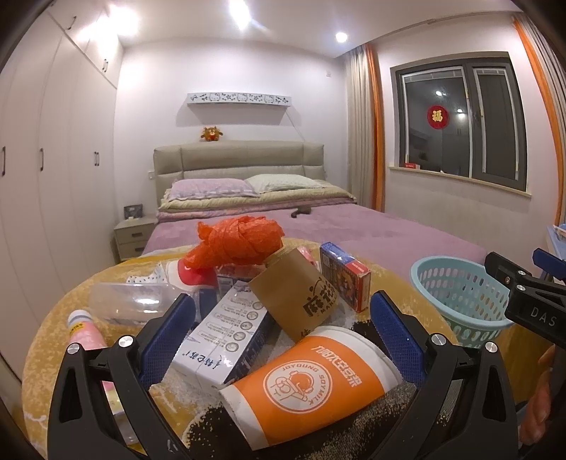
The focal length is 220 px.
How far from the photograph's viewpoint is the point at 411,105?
1.840 meters

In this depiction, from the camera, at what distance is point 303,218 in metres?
1.488

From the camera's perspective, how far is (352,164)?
2688mm

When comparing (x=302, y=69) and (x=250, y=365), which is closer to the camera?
(x=250, y=365)

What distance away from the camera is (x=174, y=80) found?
68.22 inches

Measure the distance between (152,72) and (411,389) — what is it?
290.7cm

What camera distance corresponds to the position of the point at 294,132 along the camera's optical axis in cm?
246.9

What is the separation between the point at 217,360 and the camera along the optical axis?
14.8 cm

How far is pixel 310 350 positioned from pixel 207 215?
151.4 cm

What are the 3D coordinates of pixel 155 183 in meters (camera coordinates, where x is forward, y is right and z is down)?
(1.861, -1.270, -0.508)

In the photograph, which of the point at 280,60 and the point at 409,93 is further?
the point at 280,60

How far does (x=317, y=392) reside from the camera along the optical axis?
0.375 ft

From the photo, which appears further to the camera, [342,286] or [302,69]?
[302,69]

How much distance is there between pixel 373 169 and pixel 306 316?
2.532 metres

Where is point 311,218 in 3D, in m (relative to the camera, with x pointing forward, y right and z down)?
(1.488, 0.191, -0.110)

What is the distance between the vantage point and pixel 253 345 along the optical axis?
18.0 cm

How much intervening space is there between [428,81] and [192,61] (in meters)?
2.636

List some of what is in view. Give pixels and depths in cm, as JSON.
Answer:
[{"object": "orange cup", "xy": [308, 386], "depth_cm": 11.9}]
